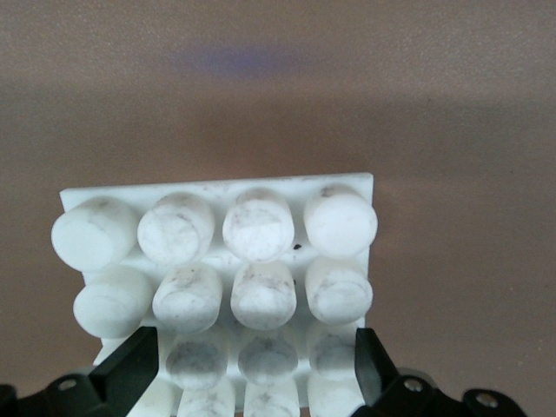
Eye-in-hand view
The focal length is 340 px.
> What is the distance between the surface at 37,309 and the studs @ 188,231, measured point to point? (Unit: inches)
4 inches.
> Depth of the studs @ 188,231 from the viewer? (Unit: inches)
5 inches.
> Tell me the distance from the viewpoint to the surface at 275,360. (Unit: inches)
6 inches.
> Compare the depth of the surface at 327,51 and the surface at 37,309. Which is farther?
The surface at 37,309.
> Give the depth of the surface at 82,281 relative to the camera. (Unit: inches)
6 inches.
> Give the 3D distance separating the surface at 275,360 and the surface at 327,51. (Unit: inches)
5 inches.
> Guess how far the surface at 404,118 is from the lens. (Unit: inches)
5 inches.
